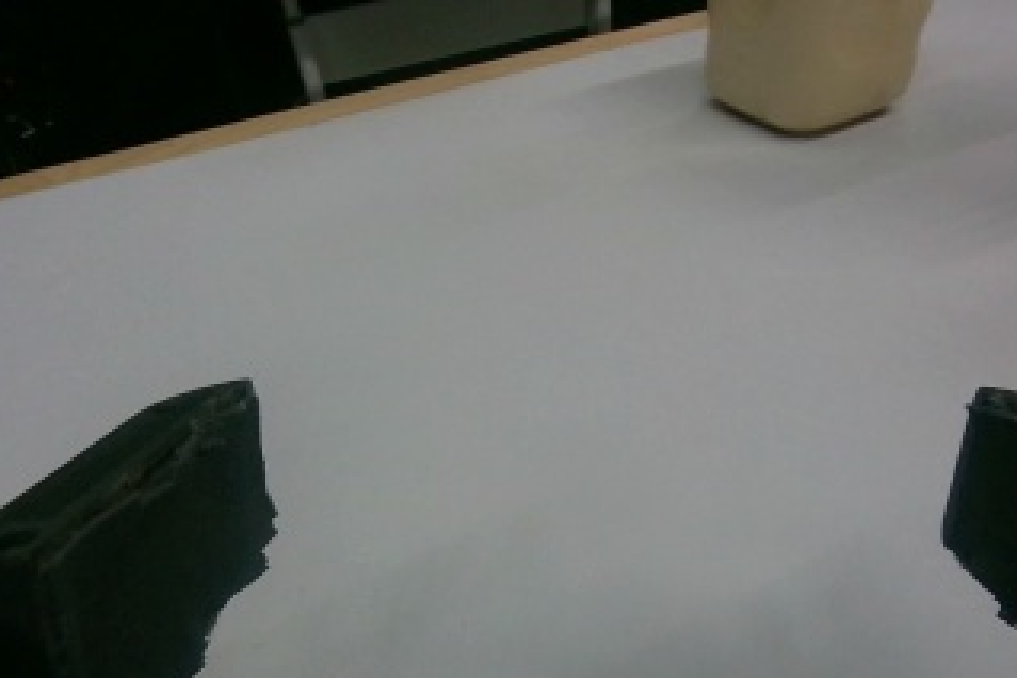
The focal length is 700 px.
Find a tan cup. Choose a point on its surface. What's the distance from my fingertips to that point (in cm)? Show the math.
Where the fingertips would meet: pixel (599, 431), depth ≈ 11.4 cm
Tan cup: pixel (810, 59), depth ≈ 30.8 cm
Forward = object depth - fingertip depth = 30.8 - 11.4 = 19.4 cm
Right of the fingertips ≈ 11.1 cm
Down from the fingertips ≈ -15.3 cm
Distance = √(forward² + right² + down²) = √(19.4² + 11.1² + (-15.3)²) = 27.1 cm
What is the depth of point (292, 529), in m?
0.185
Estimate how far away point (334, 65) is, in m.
1.603
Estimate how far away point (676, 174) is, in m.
0.319
